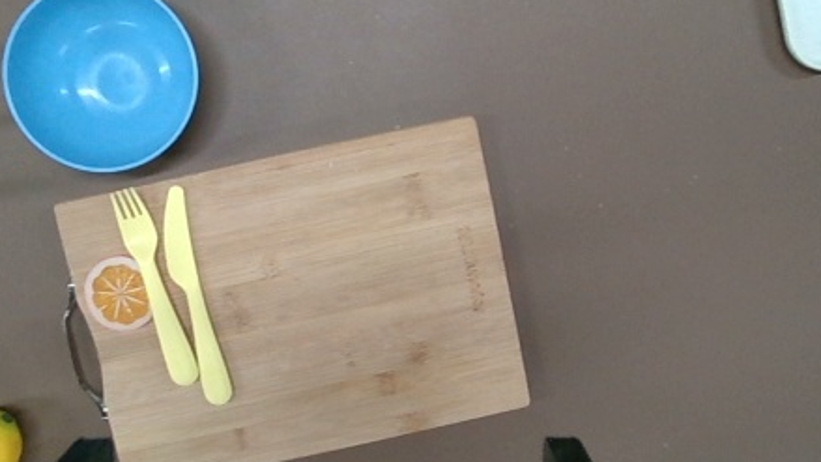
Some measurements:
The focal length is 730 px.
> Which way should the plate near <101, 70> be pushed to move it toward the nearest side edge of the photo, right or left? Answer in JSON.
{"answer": "left"}
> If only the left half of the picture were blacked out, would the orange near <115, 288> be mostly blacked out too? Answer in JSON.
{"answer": "yes"}
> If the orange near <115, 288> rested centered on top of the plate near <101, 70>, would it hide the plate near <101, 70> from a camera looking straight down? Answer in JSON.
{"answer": "no"}
